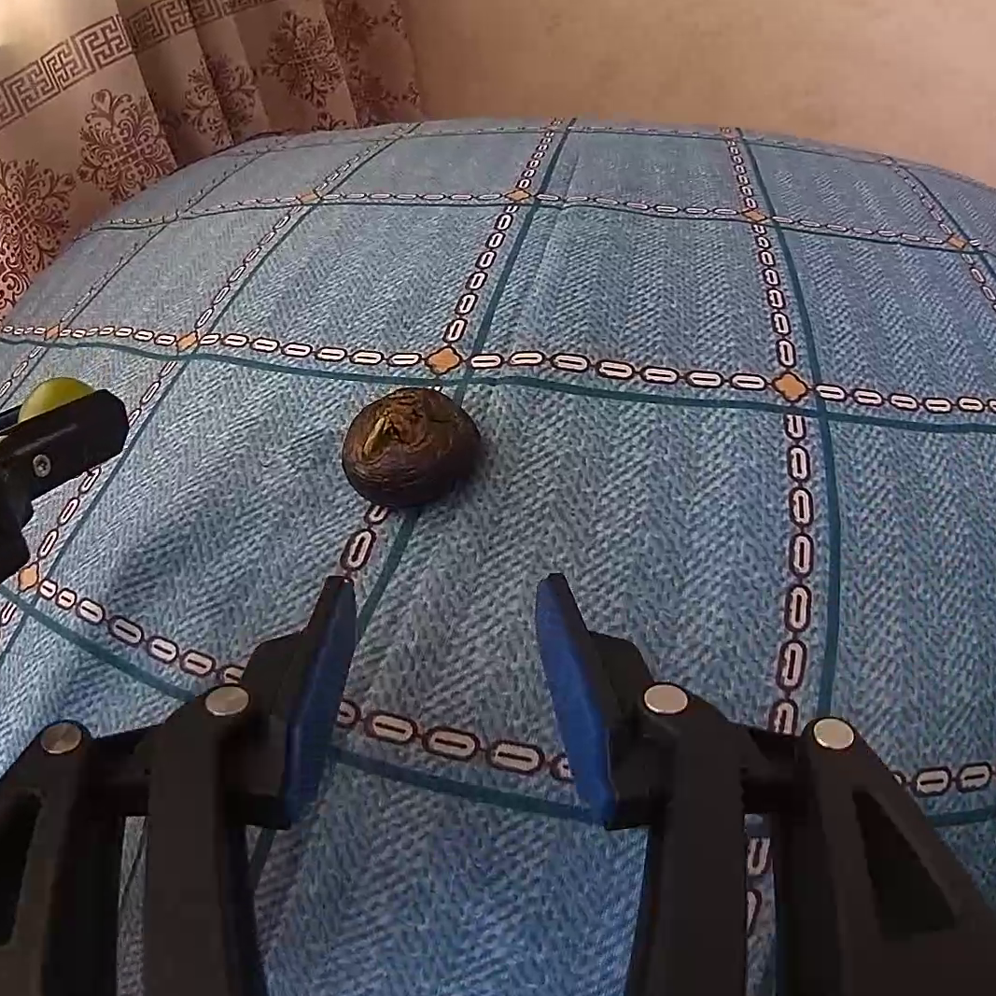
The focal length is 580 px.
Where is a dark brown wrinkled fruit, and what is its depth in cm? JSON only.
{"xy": [410, 445], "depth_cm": 16.2}
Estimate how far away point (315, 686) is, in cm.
8.6
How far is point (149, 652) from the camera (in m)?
0.15
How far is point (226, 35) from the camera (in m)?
0.50
